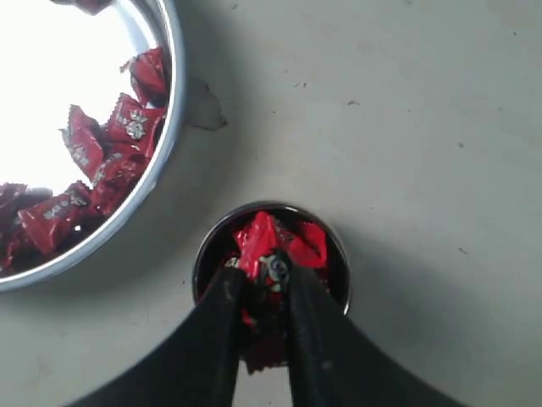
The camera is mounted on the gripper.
Input: For this image, determine the depth of the point at (434, 263). In cm, please. Number only.
Output: 23.9
Input: Out of the point at (116, 55) and the point at (257, 248), which one is the farther away?
Output: point at (116, 55)
Input: Quick check: how far is the point at (49, 36) from the point at (528, 199) in cm? Number only.
Output: 30.2
Input: Could you work out the distance between the point at (116, 55) and the point at (434, 263) in cm? Number only.
Output: 22.5
Input: The point at (478, 66) — depth in cm? Number only.
Output: 24.9
